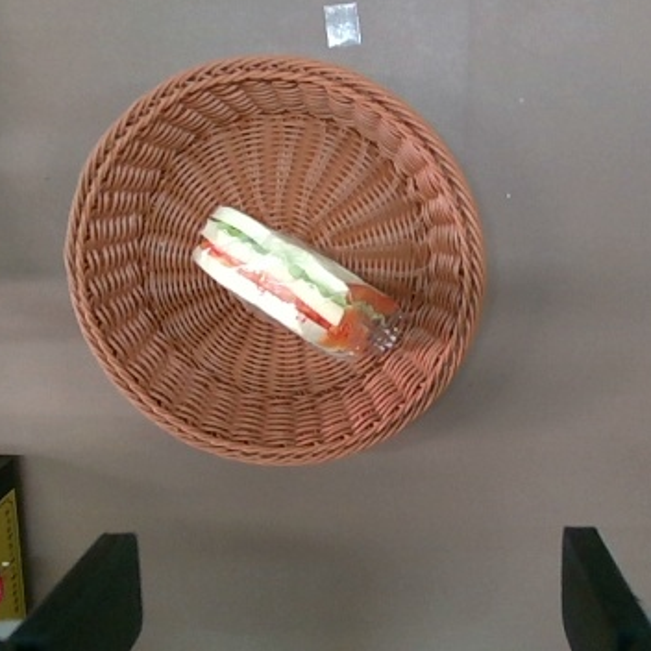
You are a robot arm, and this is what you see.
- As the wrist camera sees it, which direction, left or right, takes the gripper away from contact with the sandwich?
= right
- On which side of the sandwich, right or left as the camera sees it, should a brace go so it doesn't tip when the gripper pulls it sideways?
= right
